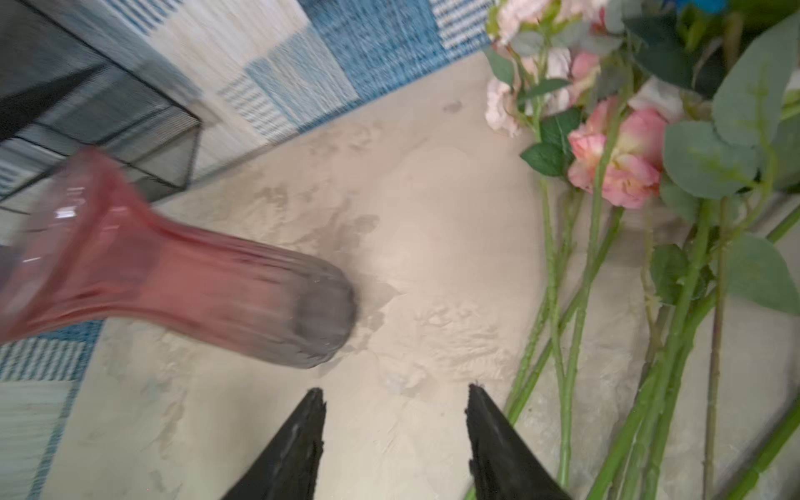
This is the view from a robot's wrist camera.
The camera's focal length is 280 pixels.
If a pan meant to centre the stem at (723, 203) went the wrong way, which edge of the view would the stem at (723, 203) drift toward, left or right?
right
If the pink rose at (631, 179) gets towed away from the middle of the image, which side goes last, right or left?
left
